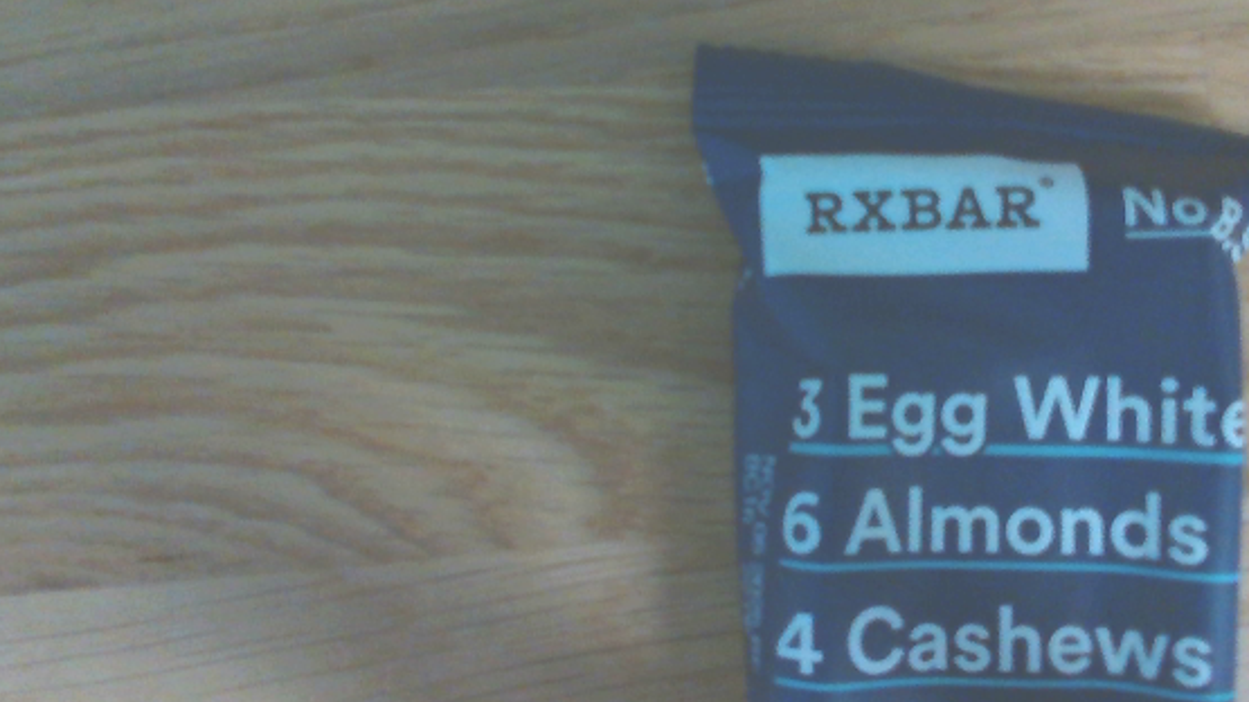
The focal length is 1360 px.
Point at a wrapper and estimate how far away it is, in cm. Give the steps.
Location: (991, 466)
Endpoints: (737, 423), (1243, 475)
Span in the image = √((1243 − 737)² + (475 − 423)²) = 509 px
Real span ≈ 5.1 cm
Distance = focal length × real span / span in the image = 1360 × 5.1 / 509 = 13.6 cm
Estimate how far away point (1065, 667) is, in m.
0.140
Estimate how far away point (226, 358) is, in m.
0.149
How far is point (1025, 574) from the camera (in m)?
0.140
